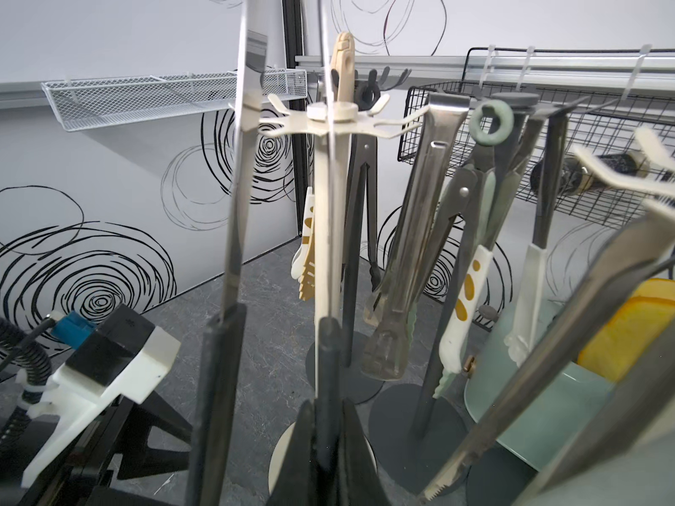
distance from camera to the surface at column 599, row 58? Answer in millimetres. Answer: 342 mm
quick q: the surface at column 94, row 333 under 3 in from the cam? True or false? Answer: false
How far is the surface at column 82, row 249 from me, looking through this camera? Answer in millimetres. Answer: 525 mm
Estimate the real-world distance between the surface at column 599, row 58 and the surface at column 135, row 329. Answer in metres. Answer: 0.527 m
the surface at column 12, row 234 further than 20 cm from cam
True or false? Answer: true
